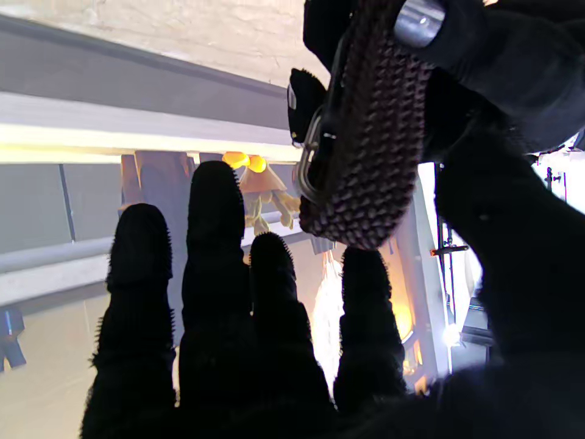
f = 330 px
Q: So how far away from us is the spot at (73, 223) in this picture? Roughly is fine.
A: 34 cm
Q: The spot at (204, 58) and the spot at (117, 24): which one is nearer to the camera?
A: the spot at (117, 24)
Q: Depth estimate for the spot at (126, 69), please. Roughly is fine.
A: 41 cm
Q: Depth of the spot at (284, 98) from the viewer? Roughly is fine.
A: 65 cm
Q: What depth does the camera see the spot at (359, 336) at? Roughly is fine.
A: 12 cm
